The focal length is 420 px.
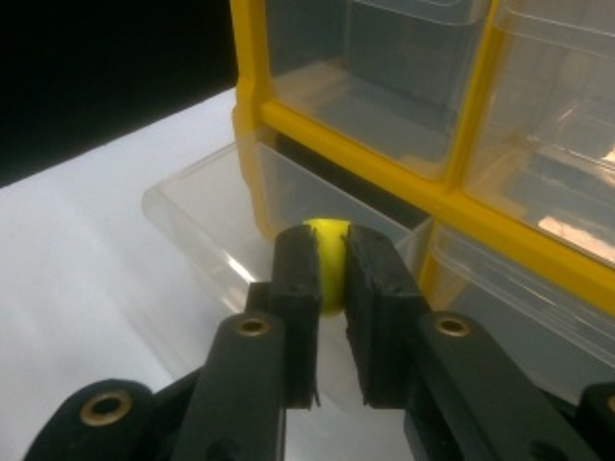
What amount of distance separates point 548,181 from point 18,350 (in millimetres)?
313

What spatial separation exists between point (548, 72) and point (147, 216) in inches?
7.24

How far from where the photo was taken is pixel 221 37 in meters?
0.49

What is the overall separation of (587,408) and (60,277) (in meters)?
0.34

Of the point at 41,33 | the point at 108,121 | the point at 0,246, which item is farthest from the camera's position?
the point at 108,121

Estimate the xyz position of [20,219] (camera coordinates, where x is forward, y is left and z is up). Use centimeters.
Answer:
(35.3, 25.1, 0.9)

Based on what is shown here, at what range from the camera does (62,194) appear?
1.236 feet

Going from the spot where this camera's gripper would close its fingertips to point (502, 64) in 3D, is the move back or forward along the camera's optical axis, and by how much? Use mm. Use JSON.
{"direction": "forward", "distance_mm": 33}

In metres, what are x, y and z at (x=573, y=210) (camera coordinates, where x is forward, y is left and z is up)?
(0.156, -0.097, 0.007)

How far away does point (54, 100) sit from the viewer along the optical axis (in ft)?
1.30

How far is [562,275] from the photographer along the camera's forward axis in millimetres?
159

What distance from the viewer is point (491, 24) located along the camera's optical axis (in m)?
0.13

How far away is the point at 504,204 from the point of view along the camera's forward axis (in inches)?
6.81

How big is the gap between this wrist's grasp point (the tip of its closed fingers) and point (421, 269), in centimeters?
11.5

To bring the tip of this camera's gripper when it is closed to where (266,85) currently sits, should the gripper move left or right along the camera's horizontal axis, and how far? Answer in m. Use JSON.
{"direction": "left", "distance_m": 0.028}

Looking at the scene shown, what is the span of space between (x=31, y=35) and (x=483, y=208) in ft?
1.32

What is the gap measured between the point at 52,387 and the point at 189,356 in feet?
0.27

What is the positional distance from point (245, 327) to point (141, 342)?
0.756 ft

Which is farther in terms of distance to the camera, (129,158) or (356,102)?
(129,158)

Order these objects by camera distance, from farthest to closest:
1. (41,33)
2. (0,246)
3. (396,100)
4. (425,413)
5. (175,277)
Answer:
1. (41,33)
2. (0,246)
3. (175,277)
4. (396,100)
5. (425,413)

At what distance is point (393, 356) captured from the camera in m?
0.07

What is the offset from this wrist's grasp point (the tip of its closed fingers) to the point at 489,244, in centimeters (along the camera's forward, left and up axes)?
(6.3, -7.0, 0.1)

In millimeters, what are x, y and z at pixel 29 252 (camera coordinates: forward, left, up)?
(326, 223, -18)

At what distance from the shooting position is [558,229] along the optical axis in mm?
162

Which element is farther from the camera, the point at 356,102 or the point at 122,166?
the point at 122,166

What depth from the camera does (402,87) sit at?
7.22 inches

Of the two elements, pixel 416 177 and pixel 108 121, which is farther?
pixel 108 121
